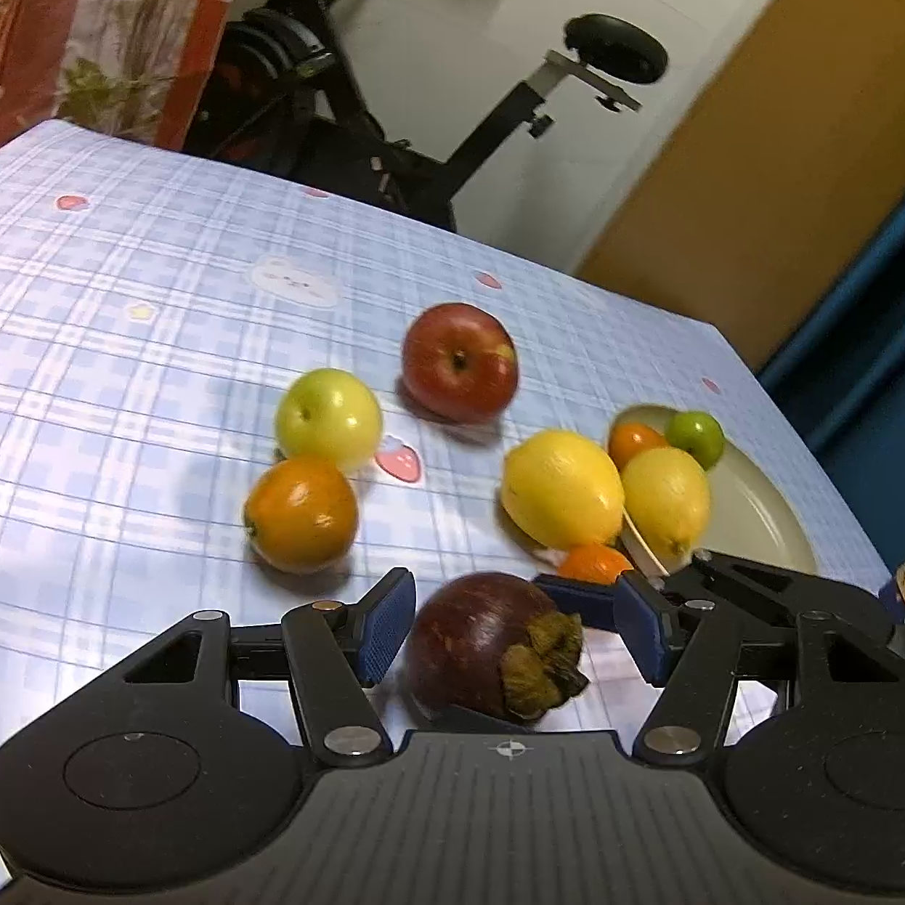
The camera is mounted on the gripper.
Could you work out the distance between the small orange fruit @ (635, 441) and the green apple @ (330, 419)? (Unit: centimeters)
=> Approximately 16.4 cm
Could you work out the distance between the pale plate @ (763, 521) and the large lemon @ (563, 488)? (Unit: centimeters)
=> Approximately 18.8 cm
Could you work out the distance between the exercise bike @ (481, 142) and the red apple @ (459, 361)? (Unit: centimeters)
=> Approximately 80.3 cm
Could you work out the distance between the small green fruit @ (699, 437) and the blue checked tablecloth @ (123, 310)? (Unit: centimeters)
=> Approximately 33.3 cm
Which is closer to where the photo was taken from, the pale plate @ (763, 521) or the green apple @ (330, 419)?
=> The green apple
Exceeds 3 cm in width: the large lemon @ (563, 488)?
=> Yes
